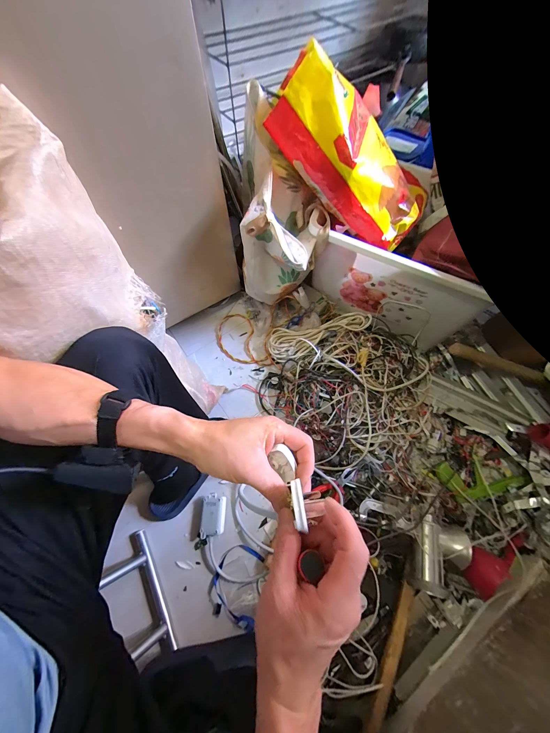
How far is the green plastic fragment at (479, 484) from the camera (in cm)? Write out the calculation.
Endpoints: (446, 488), (524, 477)
Real span ≈ 19.2 cm
Span in pixels = √((524 − 446)² + (488 − 477)²) = 79 px
Focal length ≈ 260 px
Distance from the camera = focal length × real span / span in pixels = 260 × 19.2 / 79 = 63.2 cm
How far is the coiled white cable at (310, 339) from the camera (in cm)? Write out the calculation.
Endpoints: (266, 347), (370, 325)
Real span ≈ 32.1 cm
Span in pixels = √((370 − 266)² + (347 − 325)²) = 106 px
Distance from the camera = focal length × real span / span in pixels = 260 × 32.1 / 106 = 78.7 cm
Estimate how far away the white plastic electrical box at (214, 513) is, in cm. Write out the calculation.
Endpoints: (215, 493), (211, 537)
Real span ≈ 10.7 cm
Span in pixels = √((215 − 211)² + (537 − 493)²) = 44 px
Distance from the camera = focal length × real span / span in pixels = 260 × 10.7 / 44 = 63.2 cm
